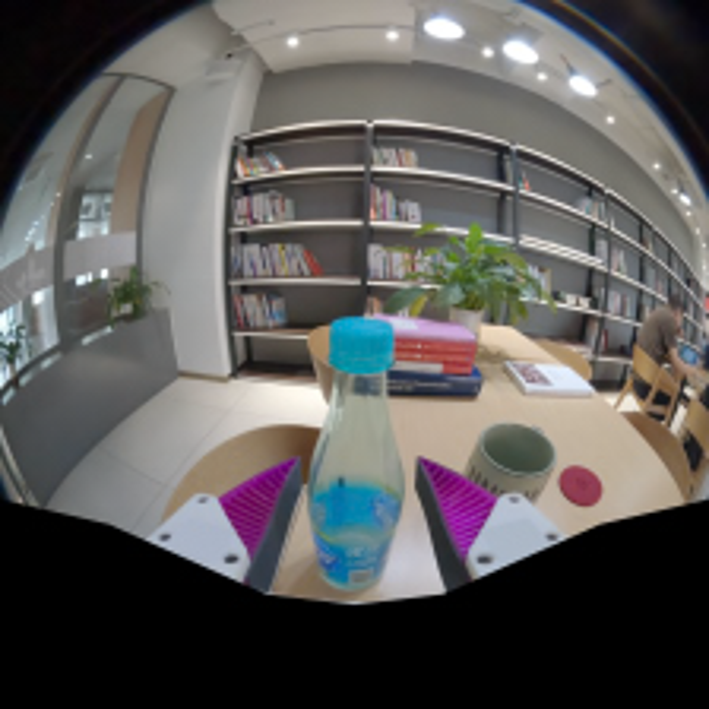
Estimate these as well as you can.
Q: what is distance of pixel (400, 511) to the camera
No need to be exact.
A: Close to 15 centimeters.
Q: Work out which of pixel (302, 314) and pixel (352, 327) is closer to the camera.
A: Pretty sure it's pixel (352, 327).
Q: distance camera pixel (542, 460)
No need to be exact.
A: Close to 24 centimeters.
